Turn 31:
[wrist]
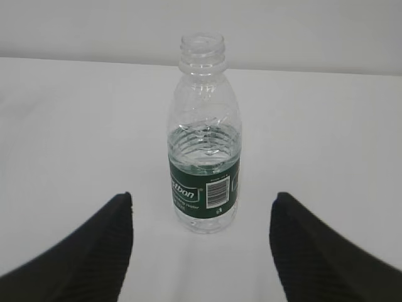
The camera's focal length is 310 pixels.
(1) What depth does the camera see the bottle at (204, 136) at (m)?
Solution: 0.230 meters
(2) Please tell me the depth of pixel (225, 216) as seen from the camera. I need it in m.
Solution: 0.278 meters
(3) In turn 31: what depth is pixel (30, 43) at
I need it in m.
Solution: 0.616 meters
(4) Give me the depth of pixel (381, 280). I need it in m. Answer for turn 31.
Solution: 0.065 meters
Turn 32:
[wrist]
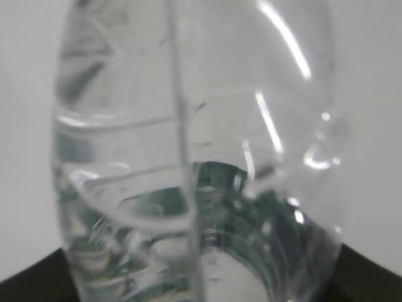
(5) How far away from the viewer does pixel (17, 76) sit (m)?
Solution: 0.379 meters
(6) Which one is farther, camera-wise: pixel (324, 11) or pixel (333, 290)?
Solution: pixel (324, 11)
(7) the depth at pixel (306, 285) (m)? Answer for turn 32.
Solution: 0.077 meters
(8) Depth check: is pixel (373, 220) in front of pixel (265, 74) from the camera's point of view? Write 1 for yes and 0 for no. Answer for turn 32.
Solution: 1
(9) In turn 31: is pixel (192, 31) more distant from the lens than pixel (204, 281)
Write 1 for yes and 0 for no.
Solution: 1
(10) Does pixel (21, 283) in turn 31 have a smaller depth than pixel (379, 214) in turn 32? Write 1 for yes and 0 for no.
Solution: 1
